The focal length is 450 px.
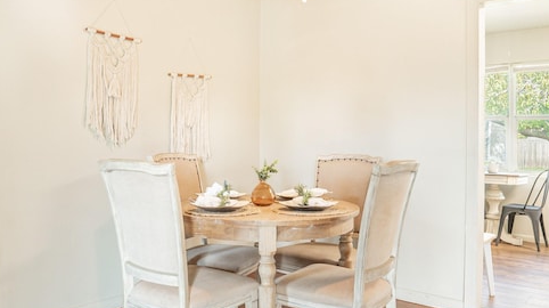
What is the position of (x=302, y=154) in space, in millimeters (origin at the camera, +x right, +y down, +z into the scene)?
(241, 4, 3905)

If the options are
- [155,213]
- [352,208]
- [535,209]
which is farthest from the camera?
[535,209]

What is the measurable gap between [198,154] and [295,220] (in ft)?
5.70

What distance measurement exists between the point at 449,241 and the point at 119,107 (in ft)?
7.97

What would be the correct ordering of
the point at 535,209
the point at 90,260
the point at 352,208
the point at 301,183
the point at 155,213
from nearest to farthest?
1. the point at 155,213
2. the point at 352,208
3. the point at 90,260
4. the point at 301,183
5. the point at 535,209

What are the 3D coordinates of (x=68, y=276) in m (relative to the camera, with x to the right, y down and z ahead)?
(-1.28, 0.76, 2.82)

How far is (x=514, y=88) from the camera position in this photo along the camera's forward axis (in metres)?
5.44

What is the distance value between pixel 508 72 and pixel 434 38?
9.43 feet

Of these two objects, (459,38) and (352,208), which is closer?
(352,208)

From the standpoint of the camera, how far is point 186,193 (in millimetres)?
2990

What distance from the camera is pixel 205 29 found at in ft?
11.9

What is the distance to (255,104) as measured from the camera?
13.6 ft

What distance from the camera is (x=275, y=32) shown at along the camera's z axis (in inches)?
159

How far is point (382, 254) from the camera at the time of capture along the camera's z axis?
2.09m

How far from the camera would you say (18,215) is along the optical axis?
2.58 m

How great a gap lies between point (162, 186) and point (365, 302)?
996 millimetres

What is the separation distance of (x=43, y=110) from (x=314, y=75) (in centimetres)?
209

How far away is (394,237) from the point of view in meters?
2.19

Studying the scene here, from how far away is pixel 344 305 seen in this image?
198 cm

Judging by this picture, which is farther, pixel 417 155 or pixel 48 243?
pixel 417 155

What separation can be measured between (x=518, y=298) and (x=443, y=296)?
2.17 feet

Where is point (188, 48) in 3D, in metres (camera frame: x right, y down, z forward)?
(-0.67, -0.82, 3.50)
